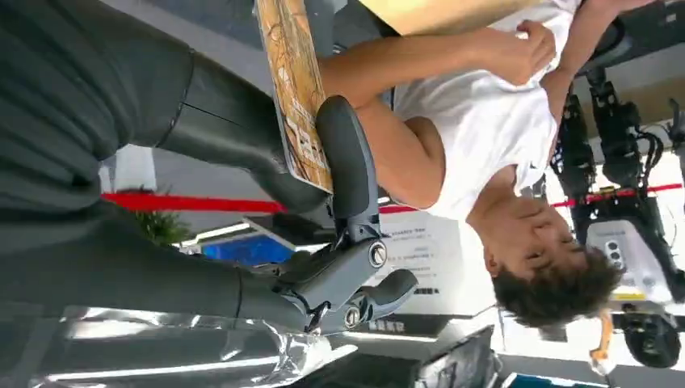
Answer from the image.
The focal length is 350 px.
**Question:** For the point at (443,110) and the point at (199,42), which is farther from the camera?
**Answer:** The point at (199,42)

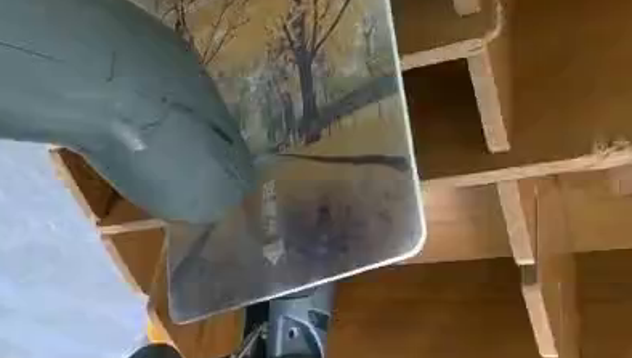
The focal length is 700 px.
**Question:** For the divider at (491,95) and the point at (611,339), which is farther from the camera?
**Answer:** The point at (611,339)

